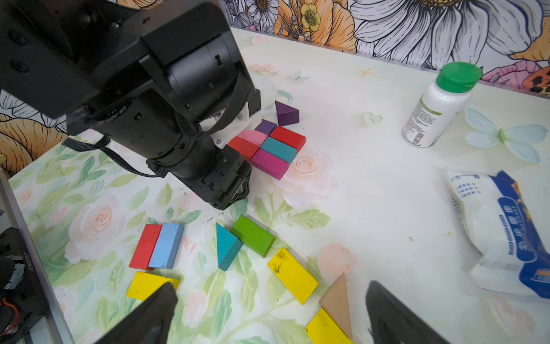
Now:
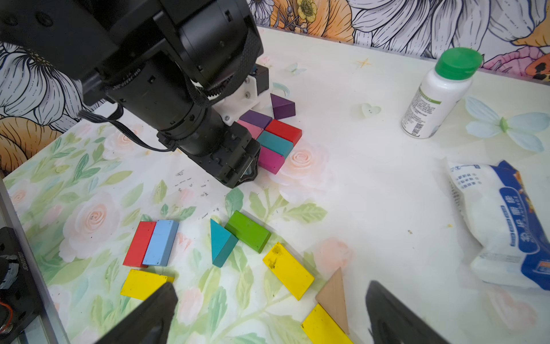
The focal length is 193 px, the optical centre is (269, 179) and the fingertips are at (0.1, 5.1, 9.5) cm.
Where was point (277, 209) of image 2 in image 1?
[281, 214]
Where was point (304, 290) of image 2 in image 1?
[308, 295]
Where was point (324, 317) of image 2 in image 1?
[328, 321]
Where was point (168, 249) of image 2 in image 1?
[173, 252]
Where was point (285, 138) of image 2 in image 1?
[289, 144]
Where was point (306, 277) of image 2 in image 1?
[309, 281]
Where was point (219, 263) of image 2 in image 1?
[224, 267]
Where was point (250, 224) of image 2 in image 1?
[255, 229]
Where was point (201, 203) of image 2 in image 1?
[206, 207]
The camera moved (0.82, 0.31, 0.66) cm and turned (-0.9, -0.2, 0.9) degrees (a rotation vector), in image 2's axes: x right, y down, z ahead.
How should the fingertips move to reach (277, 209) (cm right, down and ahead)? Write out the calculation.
Same point in image 1: (281, 214)
Lens distortion: small
Without the rotation = (281, 214) rotated by (0.9, 0.2, -0.9) degrees = (282, 211)
Shift in x = 282 - 277 = 5 px, too small to triangulate
Estimated depth: about 28.5 cm
Right of the camera: about 1.1 cm
Down from the camera: about 4.2 cm
Offset = (right, down, depth) - fingertips = (1.1, 4.2, 28.5) - (0.1, 5.1, 9.5) = (1.0, -0.9, 19.0) cm
Between the fingers? no
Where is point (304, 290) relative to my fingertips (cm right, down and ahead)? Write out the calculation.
Same point in image 1: (308, 295)
Lens distortion: small
Without the rotation = (308, 295) rotated by (0.9, 0.2, -0.9) degrees = (310, 290)
Shift in x = 310 - 304 = 6 px, too small to triangulate
Estimated depth: about 21.7 cm
Right of the camera: about 3.9 cm
Down from the camera: about 11.7 cm
Offset = (right, down, depth) - fingertips = (3.9, 11.7, 21.7) - (0.1, 5.1, 9.5) = (3.8, 6.6, 12.2) cm
Between the fingers? no
